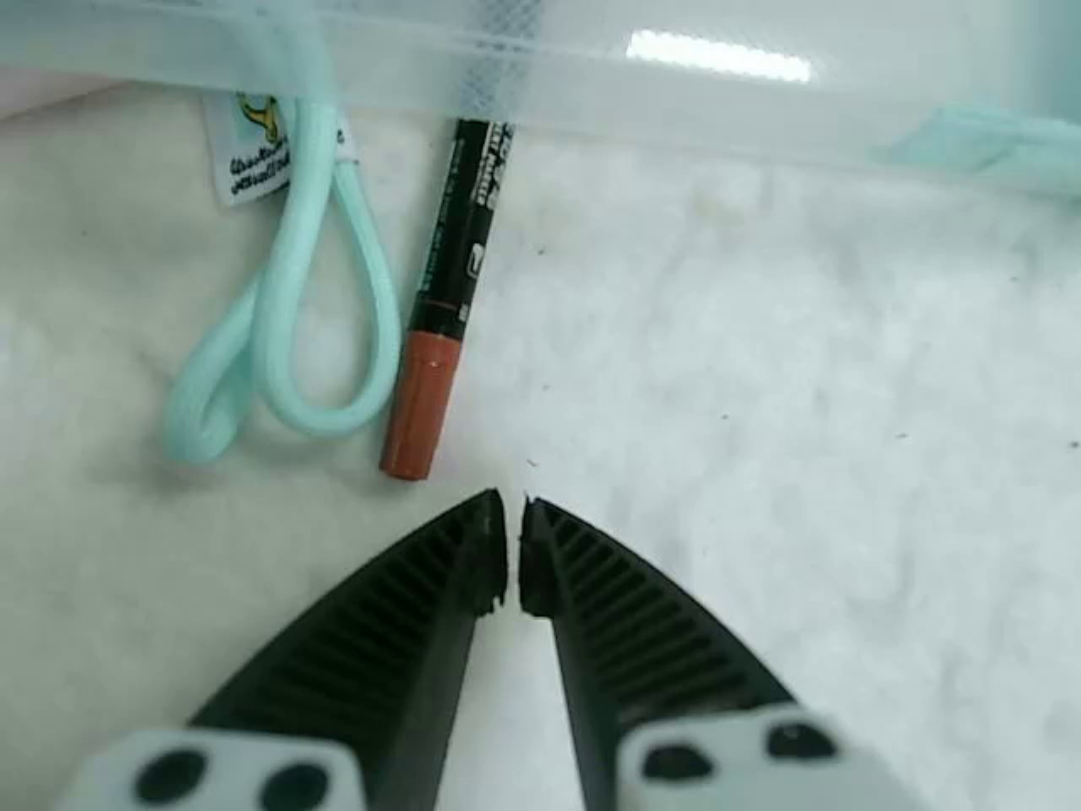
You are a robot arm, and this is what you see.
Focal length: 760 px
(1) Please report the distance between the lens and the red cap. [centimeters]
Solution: 15.0
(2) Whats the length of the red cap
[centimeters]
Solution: 2.9
